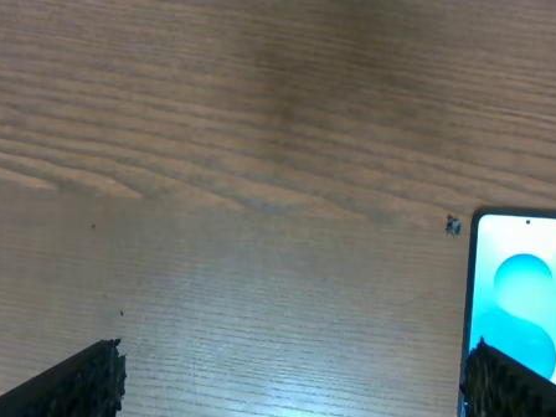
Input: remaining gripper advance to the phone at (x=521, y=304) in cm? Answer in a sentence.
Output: Along the gripper's pointing direction, the phone at (x=521, y=304) lies ahead of the fingertips by 15.9 centimetres.
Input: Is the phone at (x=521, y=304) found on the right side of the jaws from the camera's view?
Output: Yes.
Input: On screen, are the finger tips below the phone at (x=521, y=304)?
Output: Yes.
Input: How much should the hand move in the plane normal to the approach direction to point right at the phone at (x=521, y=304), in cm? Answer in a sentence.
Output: The in-plane displacement from the gripper axis to the phone at (x=521, y=304) amounts to 15.9 centimetres right and 10.4 centimetres down.
